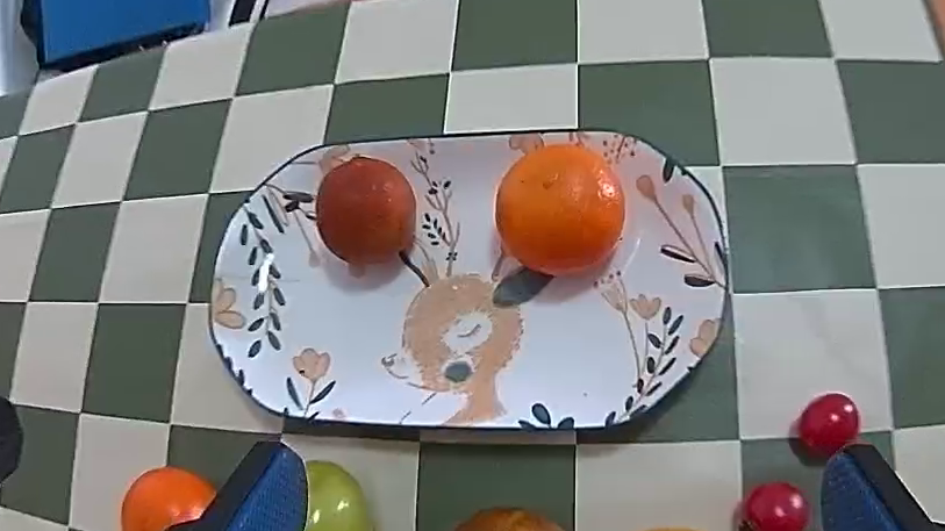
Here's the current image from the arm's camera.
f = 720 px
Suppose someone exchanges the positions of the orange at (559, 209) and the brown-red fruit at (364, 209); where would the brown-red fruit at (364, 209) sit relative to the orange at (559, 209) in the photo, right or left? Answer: Right
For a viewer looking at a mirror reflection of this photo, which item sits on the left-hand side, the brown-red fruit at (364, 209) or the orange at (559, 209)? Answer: The orange
